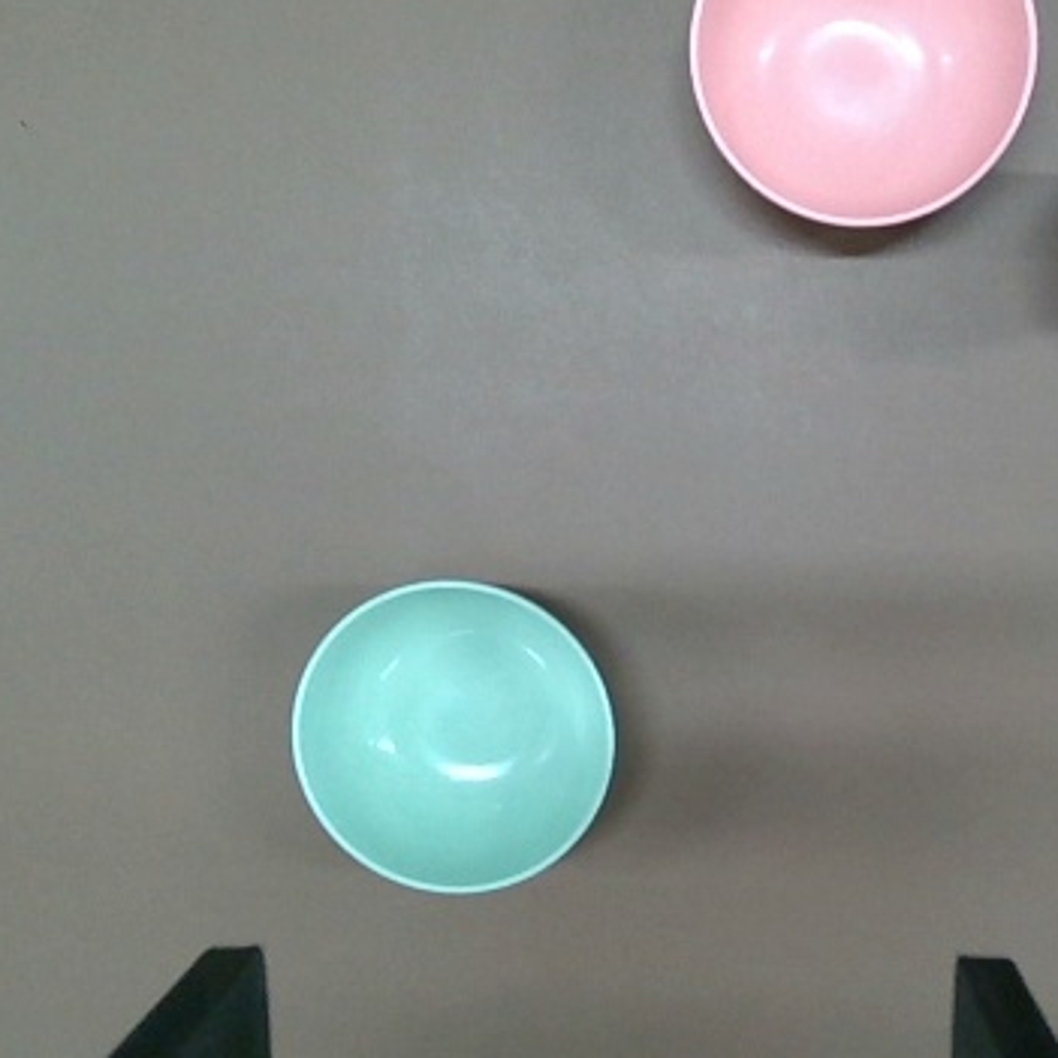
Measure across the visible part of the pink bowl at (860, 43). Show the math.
Actual size: about 13.6 cm
Opposite edges: (688, 46), (1038, 46)
Size in pixels = 1038 - 688 = 350 px
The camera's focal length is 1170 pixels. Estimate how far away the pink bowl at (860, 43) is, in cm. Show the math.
Distance = focal length * actual size / size in pixels = 1170 * 13.6 / 350 = 45.5 cm
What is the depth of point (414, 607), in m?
0.505
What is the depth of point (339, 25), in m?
0.503
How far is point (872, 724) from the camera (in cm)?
54.0
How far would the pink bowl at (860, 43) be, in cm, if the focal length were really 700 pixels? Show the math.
Distance = focal length * actual size / size in pixels = 700 * 13.6 / 350 = 27.2 cm
